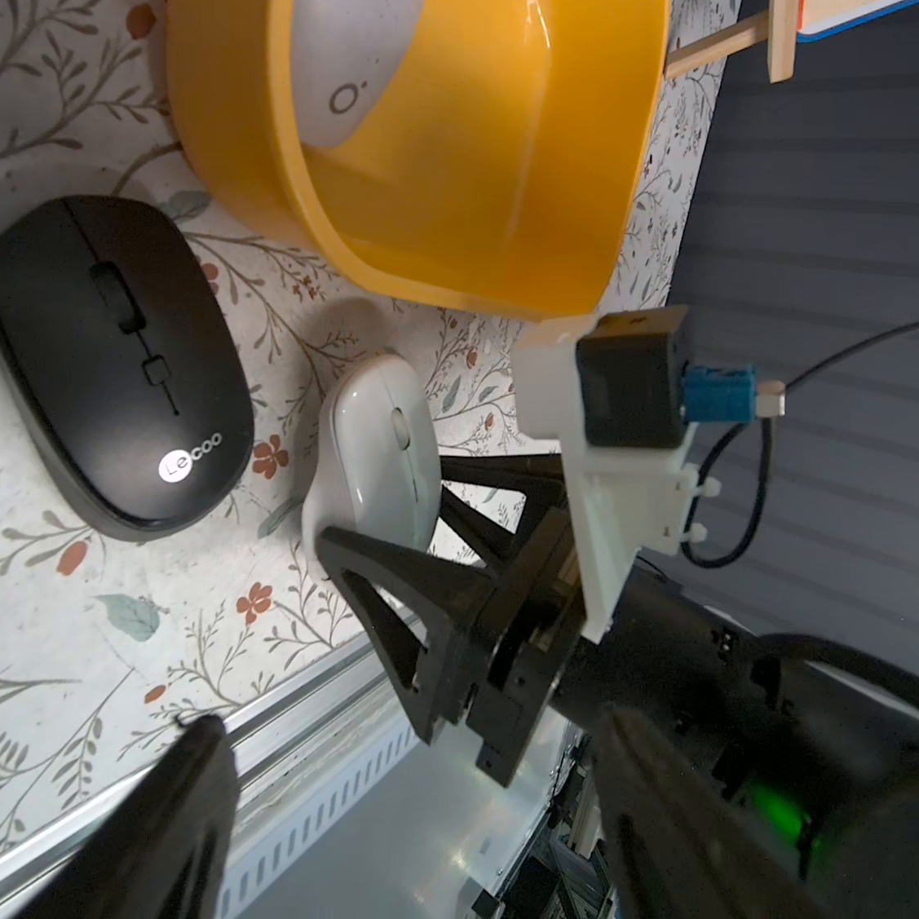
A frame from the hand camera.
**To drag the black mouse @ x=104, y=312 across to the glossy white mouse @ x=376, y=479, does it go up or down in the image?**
down

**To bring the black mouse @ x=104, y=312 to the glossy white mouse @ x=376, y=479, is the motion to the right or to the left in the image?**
right

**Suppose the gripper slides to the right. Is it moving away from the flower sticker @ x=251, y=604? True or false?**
True.

